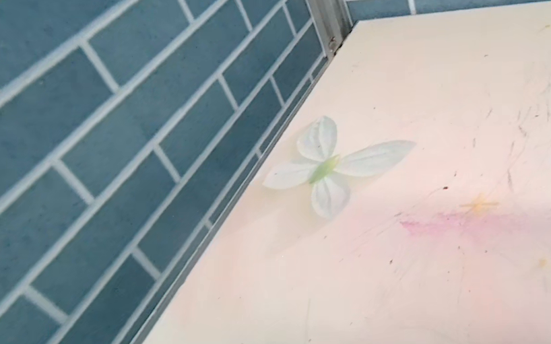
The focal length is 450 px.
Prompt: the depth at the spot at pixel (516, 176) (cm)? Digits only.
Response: 26.5

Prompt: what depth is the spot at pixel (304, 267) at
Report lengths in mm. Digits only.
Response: 291

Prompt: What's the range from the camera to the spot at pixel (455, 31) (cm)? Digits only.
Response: 41.6

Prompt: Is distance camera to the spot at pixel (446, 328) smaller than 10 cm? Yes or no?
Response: No.

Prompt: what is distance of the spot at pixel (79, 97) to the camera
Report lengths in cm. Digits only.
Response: 33.8

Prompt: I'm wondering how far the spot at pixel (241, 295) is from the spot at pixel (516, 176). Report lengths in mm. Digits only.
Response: 190

